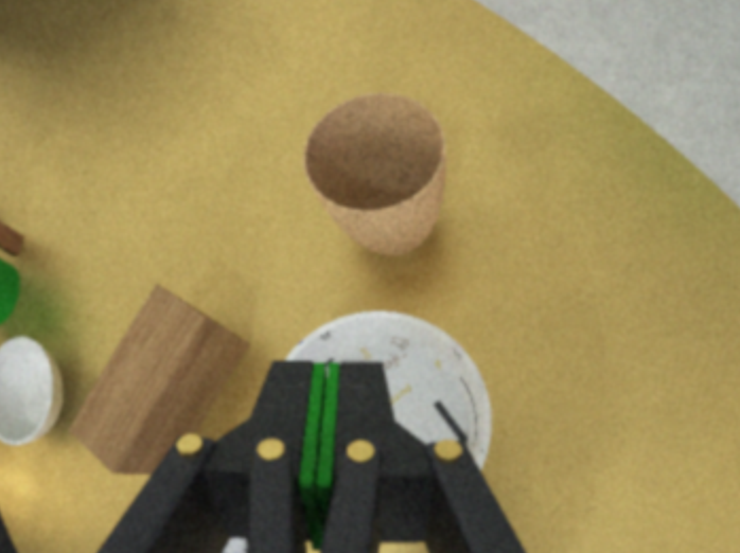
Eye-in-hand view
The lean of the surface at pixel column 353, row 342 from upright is 6°.
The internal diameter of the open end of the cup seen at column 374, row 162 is 88 millimeters.
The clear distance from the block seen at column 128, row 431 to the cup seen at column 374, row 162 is 106 millimeters.
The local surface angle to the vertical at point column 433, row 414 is 90°.
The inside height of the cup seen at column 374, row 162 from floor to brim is 104 millimeters.
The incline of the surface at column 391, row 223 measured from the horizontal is 88°.
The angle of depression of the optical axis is 68°.
